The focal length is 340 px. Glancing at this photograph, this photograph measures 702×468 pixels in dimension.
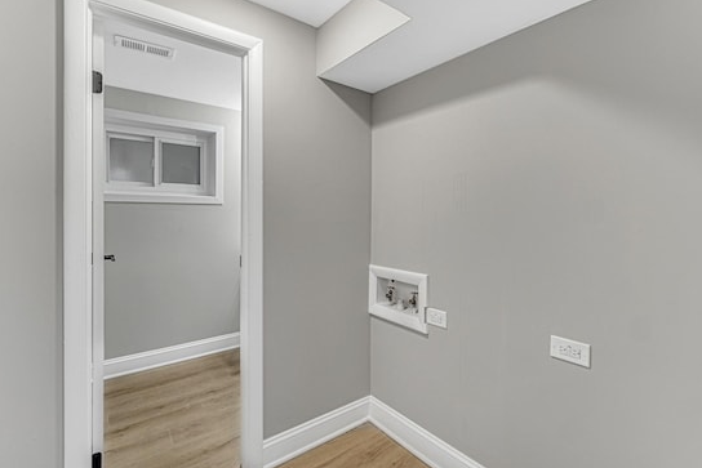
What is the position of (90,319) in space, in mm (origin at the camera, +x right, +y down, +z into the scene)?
(-1029, 336, 1321)

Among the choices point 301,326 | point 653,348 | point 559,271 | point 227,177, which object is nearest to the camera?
point 653,348

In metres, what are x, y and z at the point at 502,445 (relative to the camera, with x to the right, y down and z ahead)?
(0.69, 0.96, 1.56)

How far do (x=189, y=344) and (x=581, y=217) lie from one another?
3.26 metres

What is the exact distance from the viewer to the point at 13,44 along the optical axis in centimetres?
115

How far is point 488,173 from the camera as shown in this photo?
160 cm

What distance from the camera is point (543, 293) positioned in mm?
1419

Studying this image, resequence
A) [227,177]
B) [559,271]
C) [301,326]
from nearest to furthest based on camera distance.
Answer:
[559,271], [301,326], [227,177]

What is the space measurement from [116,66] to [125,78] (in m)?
0.21

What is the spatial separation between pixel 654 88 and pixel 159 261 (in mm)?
3430

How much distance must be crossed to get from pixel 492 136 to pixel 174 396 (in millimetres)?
2762

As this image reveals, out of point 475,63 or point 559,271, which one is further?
point 475,63

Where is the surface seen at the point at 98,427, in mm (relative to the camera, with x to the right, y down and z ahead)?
(-1017, 778, 1353)

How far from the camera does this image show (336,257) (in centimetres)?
208

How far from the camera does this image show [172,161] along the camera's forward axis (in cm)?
335

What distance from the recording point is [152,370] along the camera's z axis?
9.64ft

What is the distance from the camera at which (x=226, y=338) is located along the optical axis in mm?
3420

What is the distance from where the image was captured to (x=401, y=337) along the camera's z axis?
2.06 m

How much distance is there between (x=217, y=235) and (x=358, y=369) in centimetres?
202

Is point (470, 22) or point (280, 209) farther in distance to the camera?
point (280, 209)

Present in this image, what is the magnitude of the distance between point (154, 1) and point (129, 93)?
1804 mm

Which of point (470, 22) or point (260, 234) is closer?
point (470, 22)

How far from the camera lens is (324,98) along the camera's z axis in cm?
200
